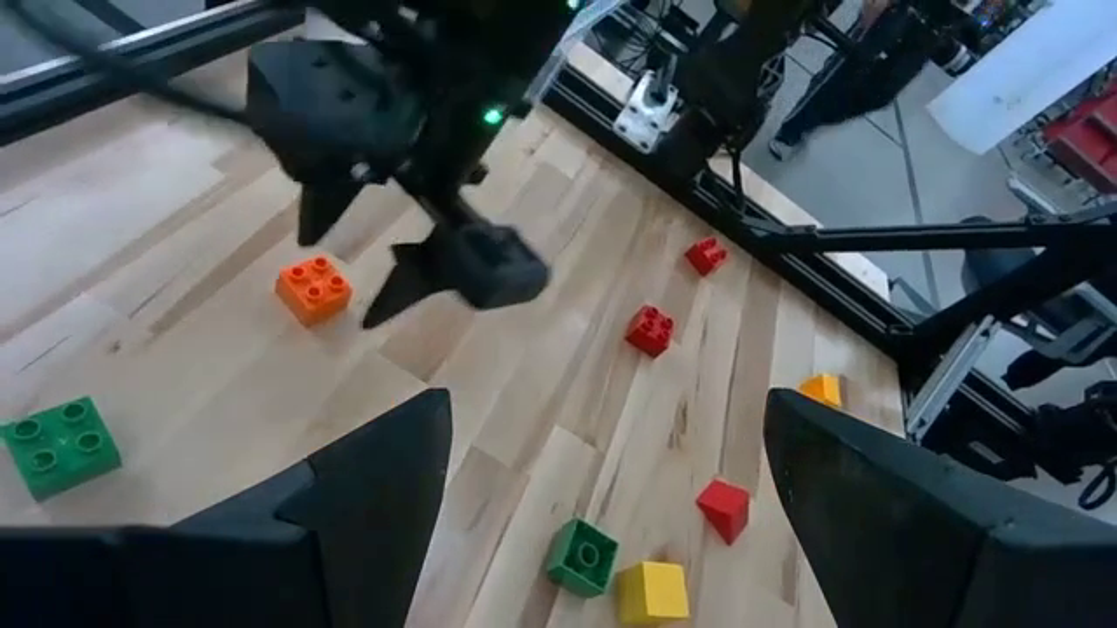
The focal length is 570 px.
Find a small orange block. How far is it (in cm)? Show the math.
Location: (311, 286)
Opposite edges: (293, 265), (333, 314)
Span in the image = √((333 − 293)² + (314 − 265)²) = 63 px
Real span ≈ 3.8 cm
Distance = focal length × real span / span in the image = 570 × 3.8 / 63 = 34.4 cm
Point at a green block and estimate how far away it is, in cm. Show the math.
Location: (60, 442)
Opposite edges: (46, 410), (77, 484)
Span in the image = √((77 − 46)² + (484 − 410)²) = 80 px
Real span ≈ 3.6 cm
Distance = focal length × real span / span in the image = 570 × 3.6 / 80 = 25.6 cm
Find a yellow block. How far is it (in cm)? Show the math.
Location: (650, 583)
Opposite edges: (620, 594), (685, 590)
Span in the image = √((685 − 620)² + (594 − 590)²) = 65 px
Real span ≈ 3.9 cm
Distance = focal length × real span / span in the image = 570 × 3.9 / 65 = 34.2 cm
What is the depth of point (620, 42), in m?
2.451
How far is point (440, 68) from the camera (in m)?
0.235
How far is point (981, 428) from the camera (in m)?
0.687
